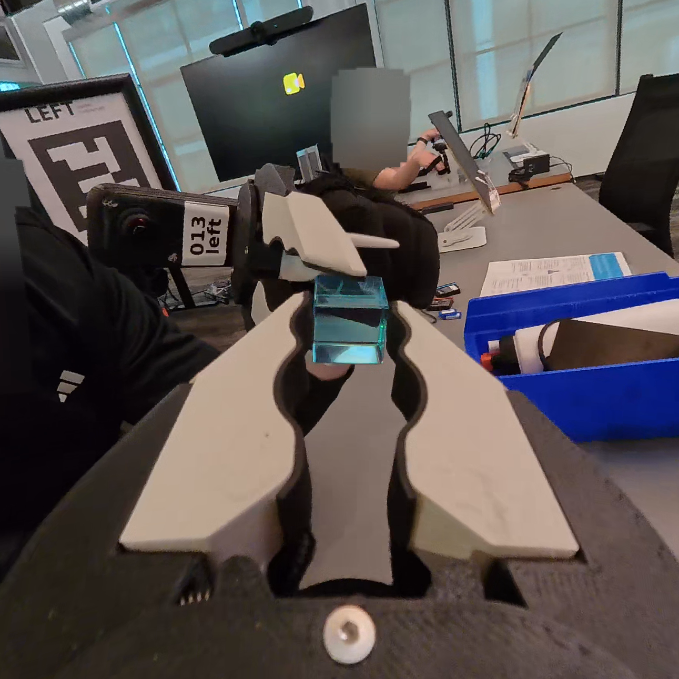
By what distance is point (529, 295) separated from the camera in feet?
1.910

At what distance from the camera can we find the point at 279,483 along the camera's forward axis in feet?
0.235

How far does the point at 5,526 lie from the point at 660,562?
41.8 centimetres

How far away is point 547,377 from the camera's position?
0.407 meters

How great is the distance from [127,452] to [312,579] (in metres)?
0.365

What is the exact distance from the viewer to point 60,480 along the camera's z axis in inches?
14.57

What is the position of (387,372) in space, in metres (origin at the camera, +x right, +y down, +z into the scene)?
(0.077, 0.055, 0.684)

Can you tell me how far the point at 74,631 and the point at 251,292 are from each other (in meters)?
0.215

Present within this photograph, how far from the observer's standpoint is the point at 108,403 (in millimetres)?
426

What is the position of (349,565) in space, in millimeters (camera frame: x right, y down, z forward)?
(9, 209, 388)

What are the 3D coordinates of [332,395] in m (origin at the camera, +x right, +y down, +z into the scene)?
(-0.007, 0.056, 0.413)

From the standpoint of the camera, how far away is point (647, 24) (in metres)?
3.915

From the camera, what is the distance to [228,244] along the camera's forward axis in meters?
0.283

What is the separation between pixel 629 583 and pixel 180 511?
6.6 centimetres

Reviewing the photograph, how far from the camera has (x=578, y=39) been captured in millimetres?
4092

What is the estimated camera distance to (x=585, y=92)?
425.8 centimetres

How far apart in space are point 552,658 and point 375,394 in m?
0.590
